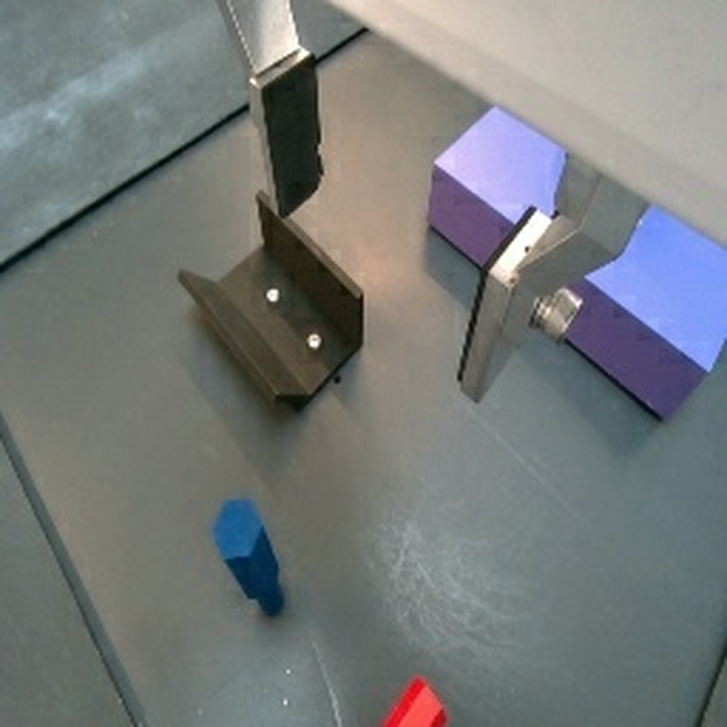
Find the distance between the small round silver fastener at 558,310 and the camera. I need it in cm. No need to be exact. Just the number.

12

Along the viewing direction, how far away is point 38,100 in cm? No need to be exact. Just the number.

41

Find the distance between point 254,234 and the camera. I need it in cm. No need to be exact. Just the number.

41

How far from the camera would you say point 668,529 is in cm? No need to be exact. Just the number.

30

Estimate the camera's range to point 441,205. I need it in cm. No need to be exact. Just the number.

39

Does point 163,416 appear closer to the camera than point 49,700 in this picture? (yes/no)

No

